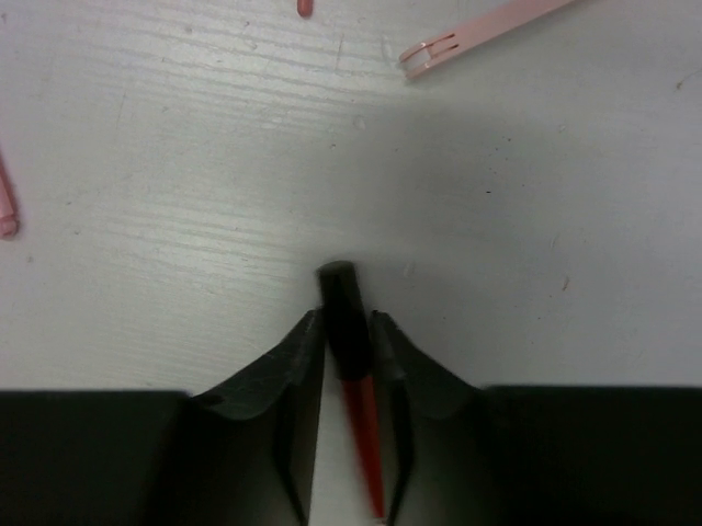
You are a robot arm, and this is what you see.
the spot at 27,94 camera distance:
130mm
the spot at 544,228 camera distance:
139mm
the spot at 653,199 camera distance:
136mm
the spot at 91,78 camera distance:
129mm
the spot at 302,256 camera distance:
143mm
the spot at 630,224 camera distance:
138mm
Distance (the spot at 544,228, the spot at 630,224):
28mm
